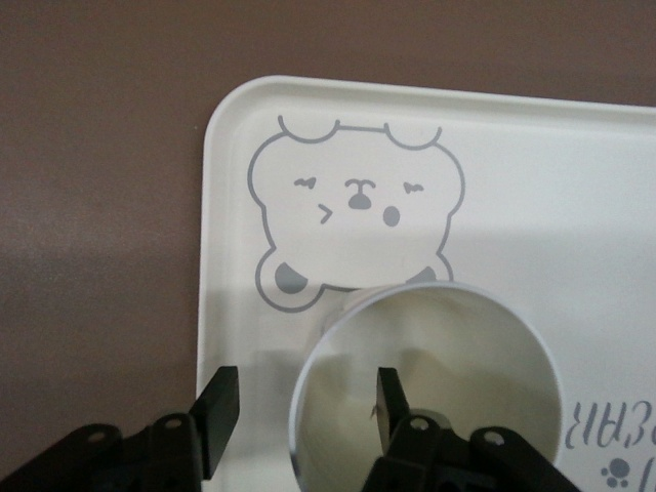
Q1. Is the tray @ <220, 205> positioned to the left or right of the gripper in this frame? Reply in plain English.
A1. Measured against the claw, the tray @ <220, 205> lies left.

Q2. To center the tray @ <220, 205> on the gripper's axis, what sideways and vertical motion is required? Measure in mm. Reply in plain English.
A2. The in-plane displacement from the gripper axis to the tray @ <220, 205> amounts to 39 millimetres to the left and 81 millimetres up.

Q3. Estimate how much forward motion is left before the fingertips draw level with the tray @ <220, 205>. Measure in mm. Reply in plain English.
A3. In the gripper's forward direction, the gap from the tips to the tray @ <220, 205> measures 19 millimetres.

